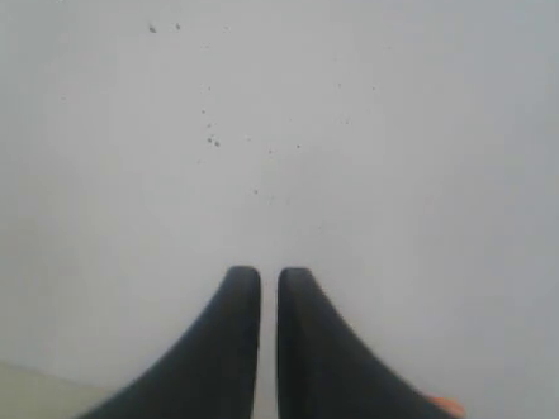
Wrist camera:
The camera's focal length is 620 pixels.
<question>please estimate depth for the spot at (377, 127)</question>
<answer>Approx. 70.6 cm</answer>
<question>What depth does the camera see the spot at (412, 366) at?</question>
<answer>Approx. 79.7 cm</answer>
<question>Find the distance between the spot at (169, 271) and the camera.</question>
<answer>Approx. 72.4 cm</answer>
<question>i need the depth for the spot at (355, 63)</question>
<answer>Approx. 68.3 cm</answer>
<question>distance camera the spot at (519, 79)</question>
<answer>Approx. 71.0 cm</answer>
